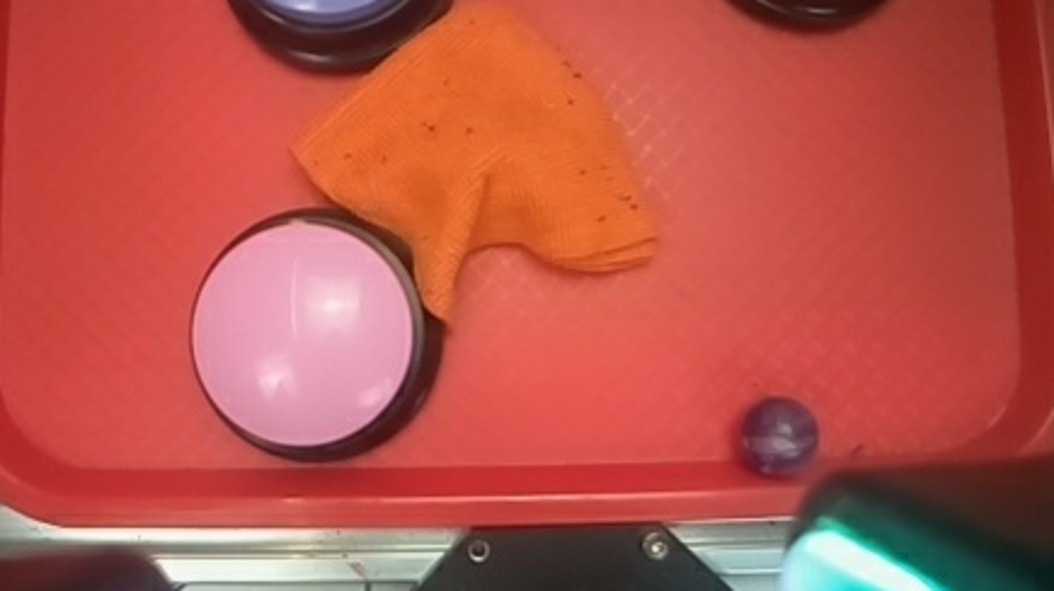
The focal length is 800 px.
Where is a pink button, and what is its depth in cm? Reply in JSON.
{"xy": [313, 328], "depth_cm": 24.7}
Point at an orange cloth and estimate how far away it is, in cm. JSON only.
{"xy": [478, 165], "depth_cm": 24.7}
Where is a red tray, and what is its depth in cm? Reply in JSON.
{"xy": [980, 85], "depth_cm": 29.2}
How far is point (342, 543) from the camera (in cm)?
27.5
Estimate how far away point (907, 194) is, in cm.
28.9
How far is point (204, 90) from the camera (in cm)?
28.6
